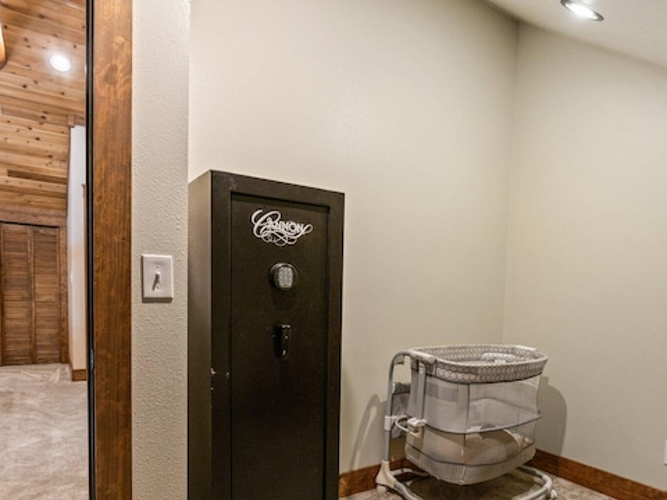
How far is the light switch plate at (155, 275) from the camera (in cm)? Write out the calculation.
Opposite edges: (157, 254), (157, 302)
True span ~ 12.9 cm
Span in pixels = 302 - 254 = 48 px
Focal length ~ 440 px
Distance = focal length * true span / span in pixels = 440 * 12.9 / 48 = 118.2 cm
